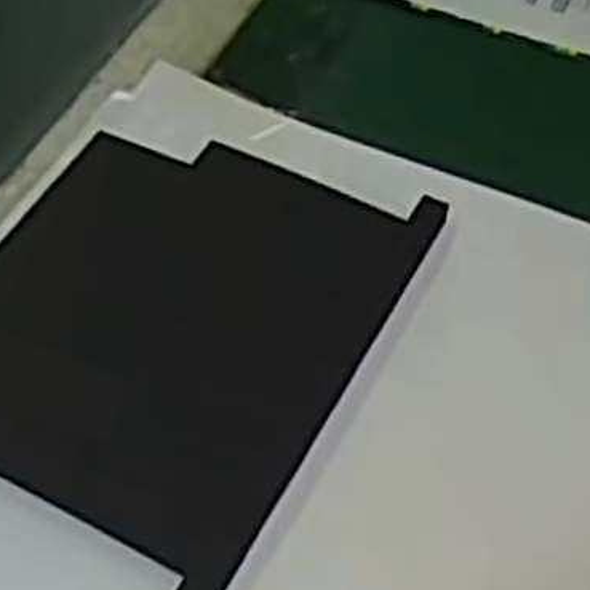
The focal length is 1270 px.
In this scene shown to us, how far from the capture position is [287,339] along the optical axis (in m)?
0.434

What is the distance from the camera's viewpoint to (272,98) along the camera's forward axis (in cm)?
51.0

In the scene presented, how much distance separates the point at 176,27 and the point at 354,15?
76mm

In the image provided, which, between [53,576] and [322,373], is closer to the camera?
[53,576]

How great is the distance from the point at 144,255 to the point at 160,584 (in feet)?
0.400

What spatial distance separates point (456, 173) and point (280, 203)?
0.069 meters

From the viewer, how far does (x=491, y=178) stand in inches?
18.89

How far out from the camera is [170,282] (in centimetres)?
44.5

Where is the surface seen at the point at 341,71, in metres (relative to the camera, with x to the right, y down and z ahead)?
(0.019, -0.093, 0.524)

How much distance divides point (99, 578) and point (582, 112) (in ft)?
0.859

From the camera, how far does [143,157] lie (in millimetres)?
468

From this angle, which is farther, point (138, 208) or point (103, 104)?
point (103, 104)

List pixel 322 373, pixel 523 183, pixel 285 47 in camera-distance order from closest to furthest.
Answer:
pixel 322 373, pixel 523 183, pixel 285 47

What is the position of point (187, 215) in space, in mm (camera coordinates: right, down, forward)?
(-39, -29, 456)

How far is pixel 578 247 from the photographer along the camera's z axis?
463mm

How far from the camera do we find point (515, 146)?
0.489 m

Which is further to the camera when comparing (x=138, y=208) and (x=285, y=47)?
(x=285, y=47)

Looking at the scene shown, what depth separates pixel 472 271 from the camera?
1.515ft

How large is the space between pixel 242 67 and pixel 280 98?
21 millimetres

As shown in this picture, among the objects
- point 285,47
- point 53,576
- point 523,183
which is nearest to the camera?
point 53,576

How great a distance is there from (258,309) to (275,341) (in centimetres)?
1.3

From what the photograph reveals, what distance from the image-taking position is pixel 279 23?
0.535 meters

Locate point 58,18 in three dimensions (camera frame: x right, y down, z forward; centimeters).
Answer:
(-12.3, -14.4, 64.5)
